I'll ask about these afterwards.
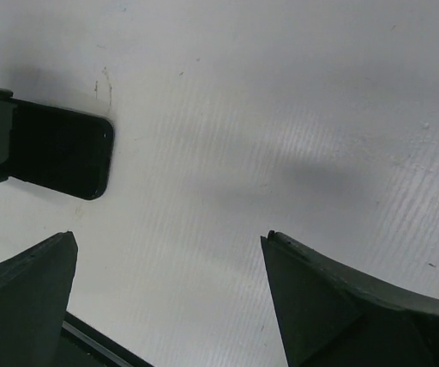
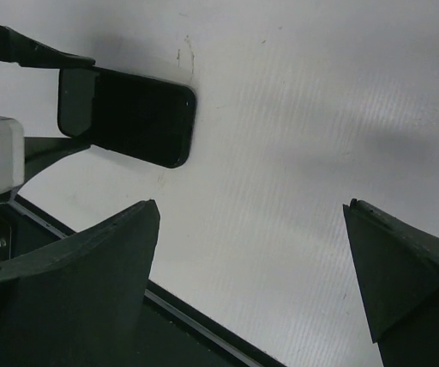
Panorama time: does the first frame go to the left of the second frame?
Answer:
no
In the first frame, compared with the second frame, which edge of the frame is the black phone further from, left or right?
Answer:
right
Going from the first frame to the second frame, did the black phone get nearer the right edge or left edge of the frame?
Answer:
right edge
